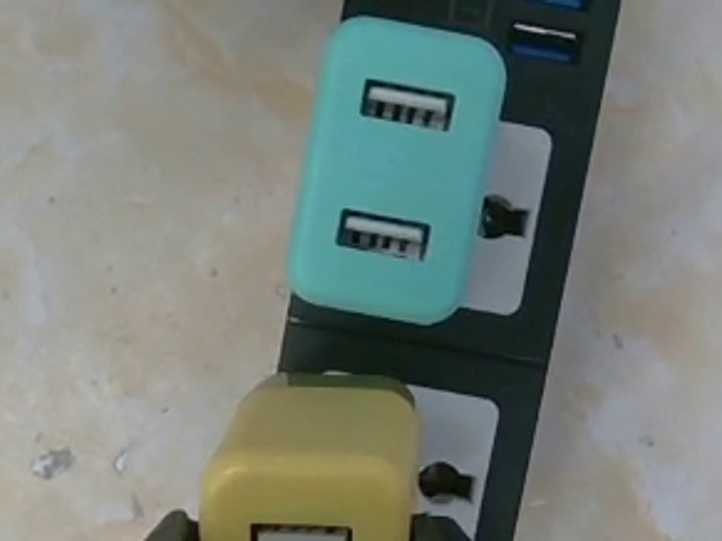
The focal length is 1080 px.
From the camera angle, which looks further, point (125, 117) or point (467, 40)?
point (125, 117)

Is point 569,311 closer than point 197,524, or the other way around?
point 197,524

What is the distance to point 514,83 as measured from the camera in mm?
195

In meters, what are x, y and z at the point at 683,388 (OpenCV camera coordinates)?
(0.068, 0.025, 0.226)

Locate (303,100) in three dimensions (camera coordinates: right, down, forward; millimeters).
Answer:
(-12, -34, 226)

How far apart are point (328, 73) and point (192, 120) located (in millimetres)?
82

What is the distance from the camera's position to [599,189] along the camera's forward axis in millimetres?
226

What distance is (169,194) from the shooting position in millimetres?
226

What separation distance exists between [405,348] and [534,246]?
29 mm

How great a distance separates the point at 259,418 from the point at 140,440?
0.09 m

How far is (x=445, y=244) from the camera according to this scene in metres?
0.15

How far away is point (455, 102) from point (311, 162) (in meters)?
0.02

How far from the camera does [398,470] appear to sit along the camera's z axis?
0.416ft

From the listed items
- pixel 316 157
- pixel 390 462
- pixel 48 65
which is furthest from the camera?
pixel 48 65

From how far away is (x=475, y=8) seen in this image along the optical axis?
0.20 m

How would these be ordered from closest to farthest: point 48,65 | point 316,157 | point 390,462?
1. point 390,462
2. point 316,157
3. point 48,65

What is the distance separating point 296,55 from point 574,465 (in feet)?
0.34

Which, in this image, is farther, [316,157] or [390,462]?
[316,157]

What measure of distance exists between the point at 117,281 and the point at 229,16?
5.9cm

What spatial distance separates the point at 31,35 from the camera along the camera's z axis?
22.6cm

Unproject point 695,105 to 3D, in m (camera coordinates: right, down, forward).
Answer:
(0.069, -0.033, 0.226)

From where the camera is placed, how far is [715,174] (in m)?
0.23

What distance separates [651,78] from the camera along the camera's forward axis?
0.23 meters
